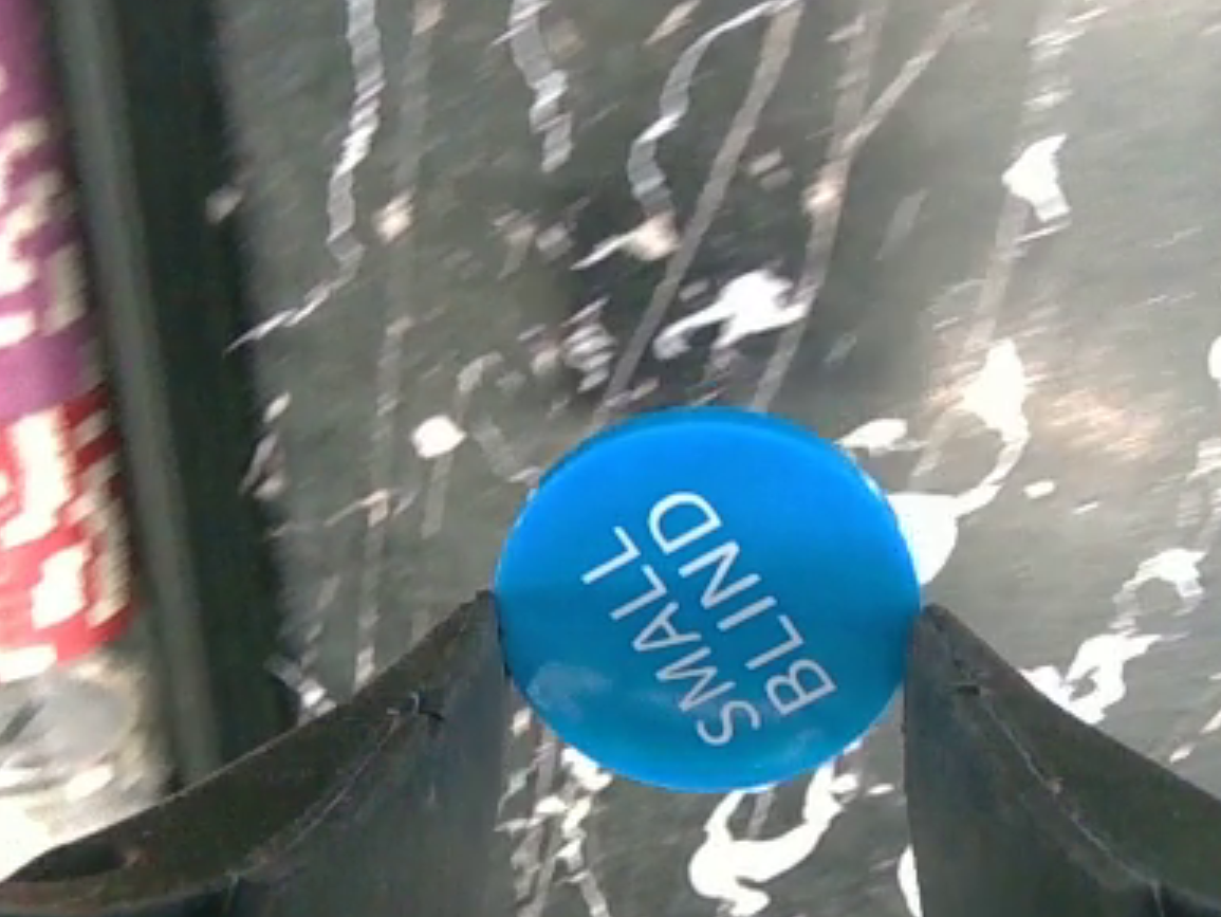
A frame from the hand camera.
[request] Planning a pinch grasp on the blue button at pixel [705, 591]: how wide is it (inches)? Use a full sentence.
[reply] The width of the blue button at pixel [705, 591] is 1.9 inches.
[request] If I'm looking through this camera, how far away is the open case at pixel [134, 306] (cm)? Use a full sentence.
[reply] The z-distance from the camera to the open case at pixel [134, 306] is 16.1 centimeters.
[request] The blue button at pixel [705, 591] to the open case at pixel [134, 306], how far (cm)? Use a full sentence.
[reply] The distance separating the blue button at pixel [705, 591] and the open case at pixel [134, 306] is roughly 8.5 centimeters.
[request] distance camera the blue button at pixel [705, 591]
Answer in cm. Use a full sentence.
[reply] The blue button at pixel [705, 591] sits 14.1 centimeters from the camera.
